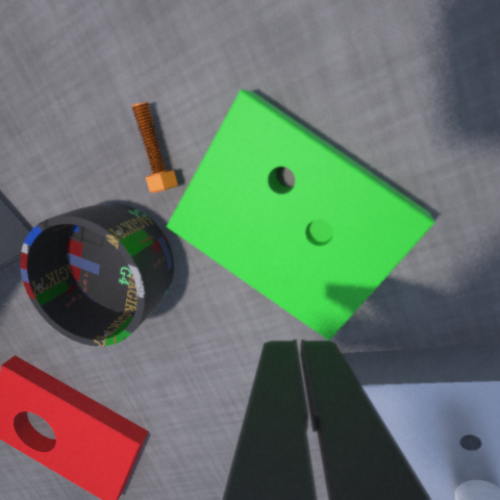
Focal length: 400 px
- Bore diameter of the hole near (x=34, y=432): 2.4 cm
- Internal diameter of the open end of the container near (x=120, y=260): 4.1 cm
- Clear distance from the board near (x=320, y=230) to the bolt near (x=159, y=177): 0.5 cm
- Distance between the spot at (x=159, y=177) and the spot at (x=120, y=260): 3.8 cm
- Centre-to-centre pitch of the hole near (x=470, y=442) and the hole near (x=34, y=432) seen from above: 18.6 cm
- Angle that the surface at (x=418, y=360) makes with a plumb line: 0 degrees
